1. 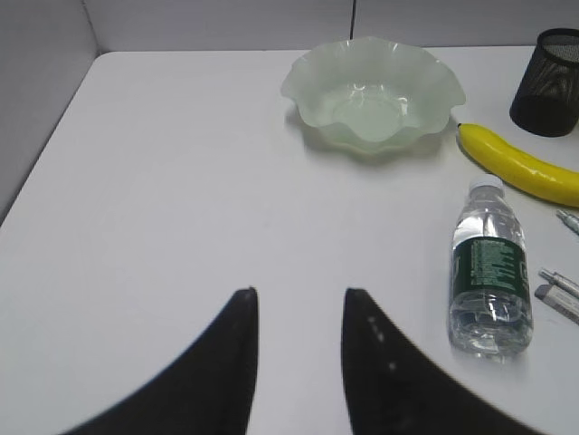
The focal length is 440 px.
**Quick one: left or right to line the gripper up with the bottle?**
right

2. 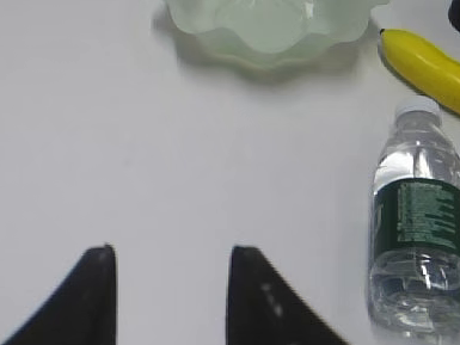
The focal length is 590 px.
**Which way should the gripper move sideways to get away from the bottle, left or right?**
left

